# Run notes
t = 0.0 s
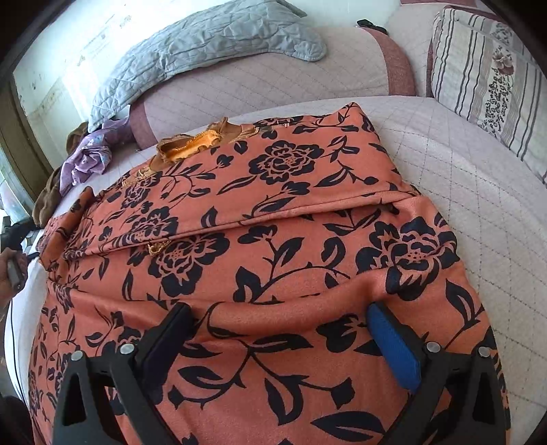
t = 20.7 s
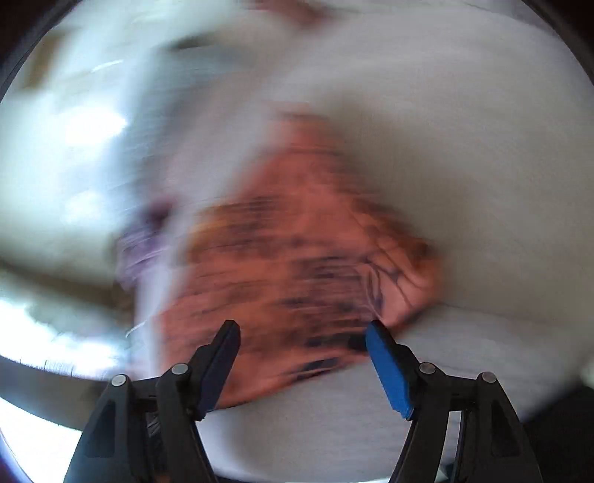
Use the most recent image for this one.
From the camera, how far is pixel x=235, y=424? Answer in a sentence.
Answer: By my estimate, pixel x=235, y=424 is 21.1 cm from the camera.
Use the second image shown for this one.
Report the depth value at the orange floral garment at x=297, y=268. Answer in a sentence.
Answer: The depth of the orange floral garment at x=297, y=268 is 19.3 cm.
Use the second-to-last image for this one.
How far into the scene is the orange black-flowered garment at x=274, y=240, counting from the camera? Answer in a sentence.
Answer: The orange black-flowered garment at x=274, y=240 lies at roughly 14.6 cm from the camera.
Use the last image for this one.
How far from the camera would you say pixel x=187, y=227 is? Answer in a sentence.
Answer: Relative to the camera, pixel x=187, y=227 sits at a depth of 55.4 cm.
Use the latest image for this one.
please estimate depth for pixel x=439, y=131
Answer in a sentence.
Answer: The scene depth at pixel x=439, y=131 is 12.9 cm.
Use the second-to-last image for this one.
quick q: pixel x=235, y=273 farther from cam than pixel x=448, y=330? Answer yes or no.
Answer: yes
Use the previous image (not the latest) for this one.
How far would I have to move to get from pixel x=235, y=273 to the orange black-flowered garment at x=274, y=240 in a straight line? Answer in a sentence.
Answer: The Euclidean distance from pixel x=235, y=273 to the orange black-flowered garment at x=274, y=240 measures 3.5 cm.
